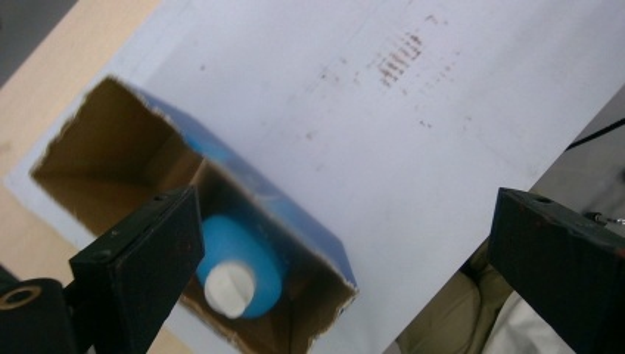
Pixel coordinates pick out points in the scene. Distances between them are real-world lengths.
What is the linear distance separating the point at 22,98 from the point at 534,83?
25.31 inches

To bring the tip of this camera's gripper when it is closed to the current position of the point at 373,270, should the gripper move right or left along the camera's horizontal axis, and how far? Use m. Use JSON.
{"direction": "right", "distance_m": 0.068}

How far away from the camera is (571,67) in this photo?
16.07 inches

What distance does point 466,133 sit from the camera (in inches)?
16.00

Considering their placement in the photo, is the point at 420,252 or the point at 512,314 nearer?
the point at 420,252

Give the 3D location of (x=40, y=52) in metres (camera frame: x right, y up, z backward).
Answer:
(-0.336, 0.155, -0.392)

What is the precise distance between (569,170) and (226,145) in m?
1.26

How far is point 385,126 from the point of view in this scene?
40.2cm

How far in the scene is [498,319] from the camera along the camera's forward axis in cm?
52.1

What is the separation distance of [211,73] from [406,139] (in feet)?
0.84

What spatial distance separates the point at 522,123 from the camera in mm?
409

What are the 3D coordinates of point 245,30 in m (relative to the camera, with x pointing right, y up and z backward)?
(-0.083, 0.182, -0.394)

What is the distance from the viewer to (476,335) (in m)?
0.53

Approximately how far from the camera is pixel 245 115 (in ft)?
1.30

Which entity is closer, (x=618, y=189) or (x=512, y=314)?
(x=512, y=314)

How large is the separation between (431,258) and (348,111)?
21.6 centimetres

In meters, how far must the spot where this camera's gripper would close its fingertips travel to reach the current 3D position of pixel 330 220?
0.29

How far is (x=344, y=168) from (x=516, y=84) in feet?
0.81

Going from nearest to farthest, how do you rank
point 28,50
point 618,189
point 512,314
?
point 28,50 → point 512,314 → point 618,189

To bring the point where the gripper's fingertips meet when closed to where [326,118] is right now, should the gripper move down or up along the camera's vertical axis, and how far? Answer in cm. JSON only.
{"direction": "up", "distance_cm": 8.1}

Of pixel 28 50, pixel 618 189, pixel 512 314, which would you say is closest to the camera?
pixel 28 50

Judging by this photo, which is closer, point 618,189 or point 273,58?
point 273,58

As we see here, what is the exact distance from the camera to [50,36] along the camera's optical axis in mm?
392

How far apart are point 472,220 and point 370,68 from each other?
0.23 meters

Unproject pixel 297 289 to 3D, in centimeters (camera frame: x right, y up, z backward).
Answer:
(-2.0, -14.1, -40.2)

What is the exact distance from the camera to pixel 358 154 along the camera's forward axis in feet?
1.32

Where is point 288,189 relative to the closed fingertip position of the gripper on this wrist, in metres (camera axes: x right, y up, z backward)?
(-0.040, -0.007, -0.286)
